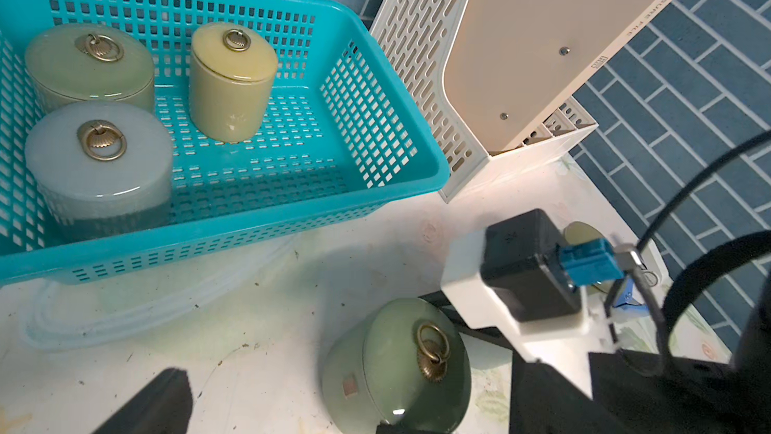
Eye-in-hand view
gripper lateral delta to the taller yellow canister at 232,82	112 millimeters to the left
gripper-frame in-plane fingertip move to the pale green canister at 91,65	193 millimeters to the left, 38 millimeters up
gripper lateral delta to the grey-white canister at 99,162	159 millimeters to the left
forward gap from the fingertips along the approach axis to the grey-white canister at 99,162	135 millimeters
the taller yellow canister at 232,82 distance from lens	318 millimeters
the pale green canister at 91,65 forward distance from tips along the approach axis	199 millimeters
